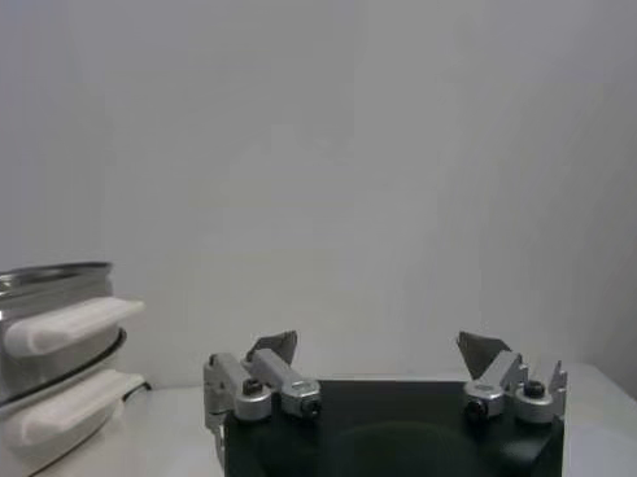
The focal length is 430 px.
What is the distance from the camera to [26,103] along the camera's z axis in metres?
0.68

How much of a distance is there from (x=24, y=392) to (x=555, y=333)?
593 millimetres

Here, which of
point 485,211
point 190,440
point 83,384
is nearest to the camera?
point 83,384

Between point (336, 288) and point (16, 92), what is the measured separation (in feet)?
1.85

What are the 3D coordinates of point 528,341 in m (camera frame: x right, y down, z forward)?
(0.298, 0.146, 0.574)

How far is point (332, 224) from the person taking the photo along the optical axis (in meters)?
0.61

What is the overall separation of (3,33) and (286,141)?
1.495 feet

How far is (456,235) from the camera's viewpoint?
1.898 ft

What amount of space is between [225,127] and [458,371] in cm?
48.6

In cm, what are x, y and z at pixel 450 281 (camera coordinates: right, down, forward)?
(18.8, 6.2, 58.7)

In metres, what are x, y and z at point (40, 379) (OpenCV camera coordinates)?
(-0.192, 0.098, 0.312)

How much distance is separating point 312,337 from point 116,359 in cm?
29.7

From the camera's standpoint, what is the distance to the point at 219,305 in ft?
2.15

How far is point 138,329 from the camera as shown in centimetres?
68.5

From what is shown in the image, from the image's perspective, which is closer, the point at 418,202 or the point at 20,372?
the point at 20,372

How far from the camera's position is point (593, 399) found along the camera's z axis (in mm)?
466

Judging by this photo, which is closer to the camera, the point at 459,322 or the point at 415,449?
the point at 415,449

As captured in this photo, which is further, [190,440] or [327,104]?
[327,104]

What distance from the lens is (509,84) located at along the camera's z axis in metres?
0.54

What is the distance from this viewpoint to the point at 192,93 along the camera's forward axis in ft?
2.07

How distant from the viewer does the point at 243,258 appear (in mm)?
642

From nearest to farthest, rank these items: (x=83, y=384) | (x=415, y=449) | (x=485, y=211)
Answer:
1. (x=415, y=449)
2. (x=83, y=384)
3. (x=485, y=211)

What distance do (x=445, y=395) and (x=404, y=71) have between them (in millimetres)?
507
